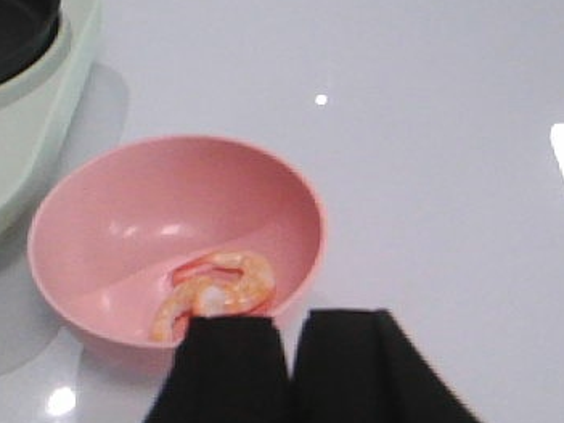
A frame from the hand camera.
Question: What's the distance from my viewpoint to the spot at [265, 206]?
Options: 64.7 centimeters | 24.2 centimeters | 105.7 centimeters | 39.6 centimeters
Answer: 39.6 centimeters

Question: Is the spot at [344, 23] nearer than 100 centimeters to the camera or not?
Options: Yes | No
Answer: Yes

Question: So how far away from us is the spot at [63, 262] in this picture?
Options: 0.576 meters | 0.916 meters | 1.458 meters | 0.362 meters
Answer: 0.362 meters

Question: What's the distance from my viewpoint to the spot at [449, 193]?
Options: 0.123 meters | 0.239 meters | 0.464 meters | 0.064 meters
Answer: 0.464 meters

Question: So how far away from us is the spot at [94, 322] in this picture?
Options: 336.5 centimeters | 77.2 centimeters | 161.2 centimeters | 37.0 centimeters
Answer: 37.0 centimeters

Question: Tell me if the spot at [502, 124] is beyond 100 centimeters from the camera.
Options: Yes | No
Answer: No

